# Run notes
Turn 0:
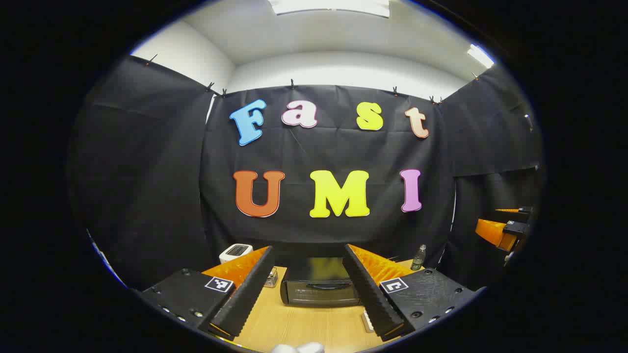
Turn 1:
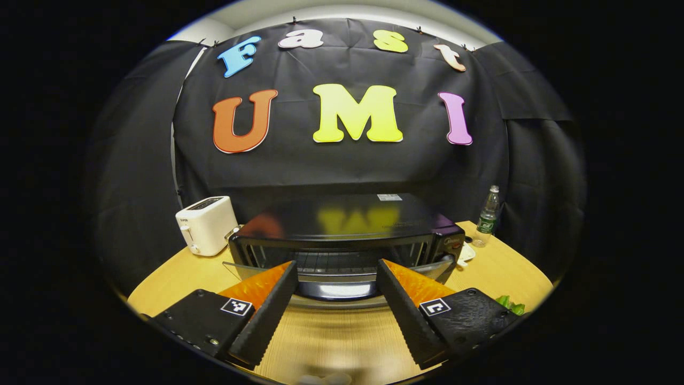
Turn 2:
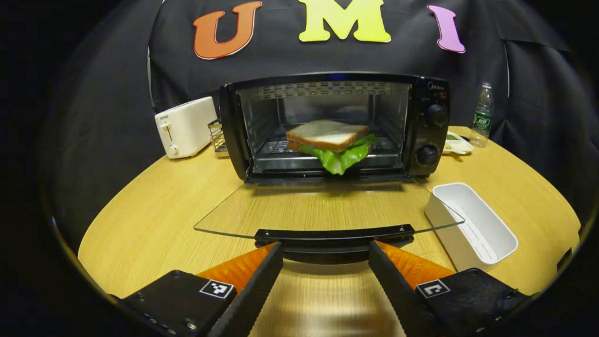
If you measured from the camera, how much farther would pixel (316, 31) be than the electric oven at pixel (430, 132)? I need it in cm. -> 27.4 centimetres
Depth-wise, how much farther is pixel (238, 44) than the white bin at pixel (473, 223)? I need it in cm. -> 37.7 centimetres
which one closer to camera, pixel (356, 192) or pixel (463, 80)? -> Pixel (356, 192)
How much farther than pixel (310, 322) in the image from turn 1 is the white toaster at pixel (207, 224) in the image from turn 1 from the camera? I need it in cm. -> 14.3 centimetres
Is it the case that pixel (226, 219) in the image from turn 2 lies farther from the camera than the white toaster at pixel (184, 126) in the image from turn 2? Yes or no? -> No
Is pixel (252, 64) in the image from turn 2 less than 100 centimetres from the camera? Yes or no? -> Yes
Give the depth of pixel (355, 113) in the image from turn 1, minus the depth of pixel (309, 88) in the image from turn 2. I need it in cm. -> 33.5 centimetres
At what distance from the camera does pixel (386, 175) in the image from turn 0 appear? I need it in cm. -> 86.9 centimetres
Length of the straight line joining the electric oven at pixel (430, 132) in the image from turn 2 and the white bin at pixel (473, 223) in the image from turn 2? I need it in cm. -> 17.4 centimetres
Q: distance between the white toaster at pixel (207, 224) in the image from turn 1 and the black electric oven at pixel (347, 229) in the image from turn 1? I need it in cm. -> 42.0 centimetres
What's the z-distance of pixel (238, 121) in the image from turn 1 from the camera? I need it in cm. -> 54.9 centimetres
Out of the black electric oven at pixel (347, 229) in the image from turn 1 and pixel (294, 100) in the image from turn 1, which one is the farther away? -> Pixel (294, 100) in the image from turn 1
